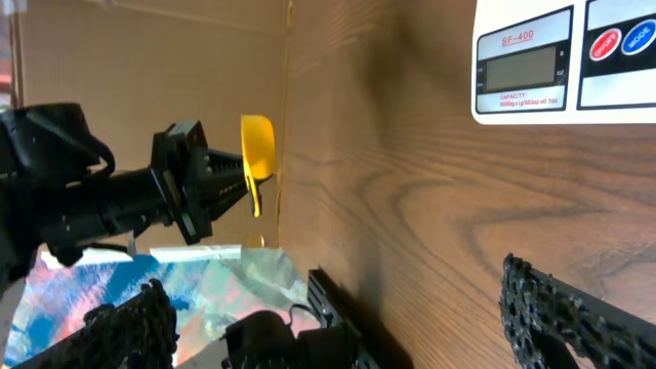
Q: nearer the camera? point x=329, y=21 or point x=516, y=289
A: point x=516, y=289
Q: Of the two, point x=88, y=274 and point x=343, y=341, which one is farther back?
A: point x=88, y=274
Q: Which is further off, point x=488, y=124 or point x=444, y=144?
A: point x=444, y=144
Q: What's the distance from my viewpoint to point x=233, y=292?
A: 0.960 m
